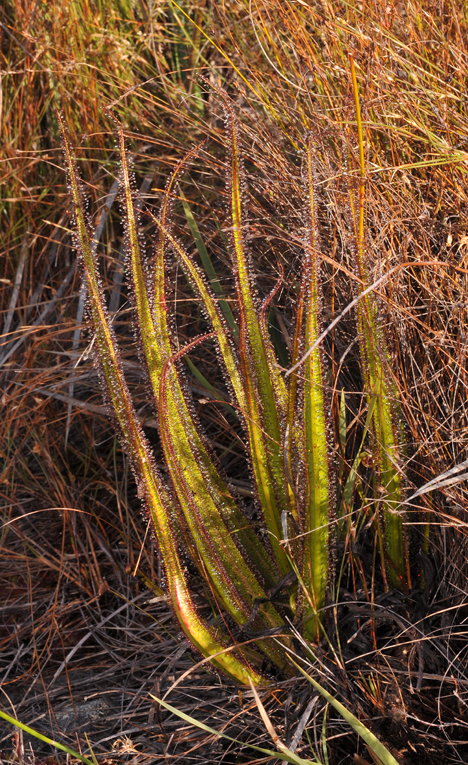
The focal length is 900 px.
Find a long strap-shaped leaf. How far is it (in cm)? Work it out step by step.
Pixel: (142, 449)
Edge pixels: (57, 113), (241, 683)
Apparent size = sqrt((241 - 57)^2 + (683 - 113)^2) = 599 px
Real size: about 44.7 cm
Depth = focal length * real size / apparent size = 900 * 44.7 / 599 = 67.2 cm
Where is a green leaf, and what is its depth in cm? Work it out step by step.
Pixel: (314, 422)
Edge pixels: (311, 139), (318, 637)
Apparent size = sqrt((318 - 311)^2 + (637 - 139)^2) = 498 px
Real size: about 36.5 cm
Depth = focal length * real size / apparent size = 900 * 36.5 / 498 = 66.0 cm
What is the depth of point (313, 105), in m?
0.890
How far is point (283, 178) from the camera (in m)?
0.890
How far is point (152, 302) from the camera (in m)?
0.682
